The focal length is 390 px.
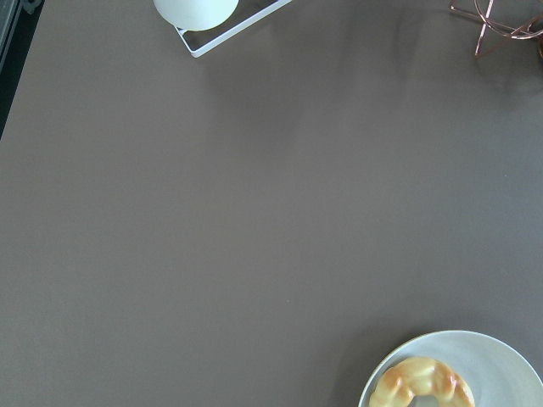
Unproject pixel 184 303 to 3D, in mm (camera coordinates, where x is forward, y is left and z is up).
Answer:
(412, 91, -102)

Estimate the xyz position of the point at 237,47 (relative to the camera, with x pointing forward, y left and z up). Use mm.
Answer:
(412, 35, 165)

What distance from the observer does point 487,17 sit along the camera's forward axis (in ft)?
1.36

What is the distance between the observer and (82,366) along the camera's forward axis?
1.346 ft

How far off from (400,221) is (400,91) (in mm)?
137

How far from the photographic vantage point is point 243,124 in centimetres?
41.2

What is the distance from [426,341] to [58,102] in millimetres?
453

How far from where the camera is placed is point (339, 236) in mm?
414

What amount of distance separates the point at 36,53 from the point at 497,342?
1.824 ft

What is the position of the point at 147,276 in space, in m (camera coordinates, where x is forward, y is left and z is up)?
(0.411, 0.130, -0.074)

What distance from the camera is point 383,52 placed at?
41.4cm

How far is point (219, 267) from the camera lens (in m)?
0.41

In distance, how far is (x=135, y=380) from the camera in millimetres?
411

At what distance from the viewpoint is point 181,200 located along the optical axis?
412 millimetres

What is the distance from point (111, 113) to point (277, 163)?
181 mm

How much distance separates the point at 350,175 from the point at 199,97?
0.584 feet

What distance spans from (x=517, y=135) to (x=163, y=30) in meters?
0.39

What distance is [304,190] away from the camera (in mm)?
413
